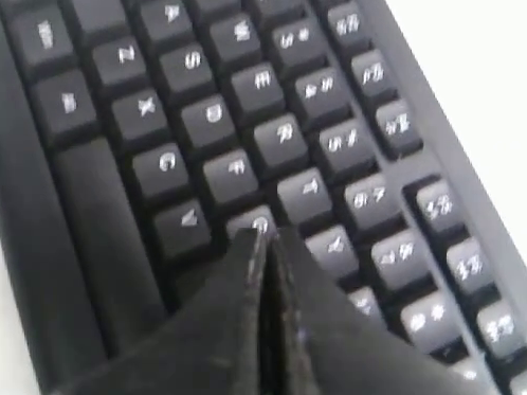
EE-frame vertical error the keyboard at (186, 78):
up by 35 millimeters
the keyboard at (186, 78) horizontal side vs hand:
left
the keyboard at (186, 78) forward offset from fingertips along the gripper's axis:
65 millimeters
